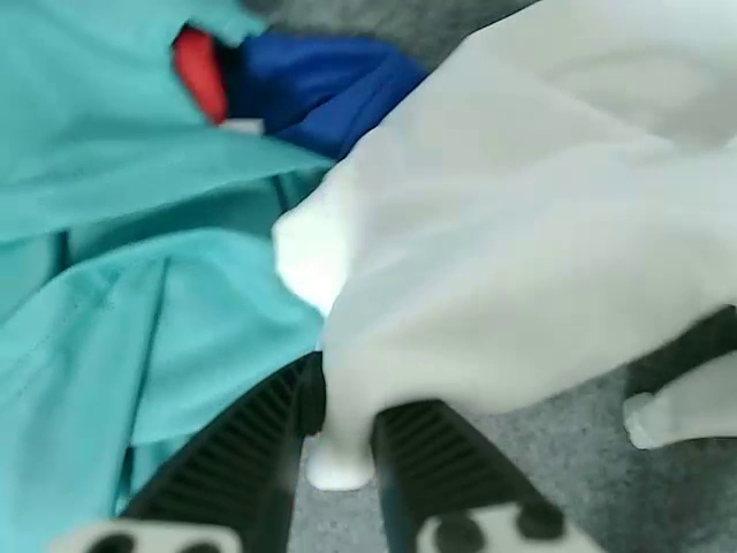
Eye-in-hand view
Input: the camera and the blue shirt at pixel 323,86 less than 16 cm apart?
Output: No.
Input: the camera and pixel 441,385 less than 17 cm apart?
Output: Yes.
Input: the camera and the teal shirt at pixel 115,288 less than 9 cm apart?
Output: No.
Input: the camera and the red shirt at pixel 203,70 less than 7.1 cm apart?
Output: No.
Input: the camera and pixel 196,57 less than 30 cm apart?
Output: Yes.
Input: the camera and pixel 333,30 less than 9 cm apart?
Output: No.
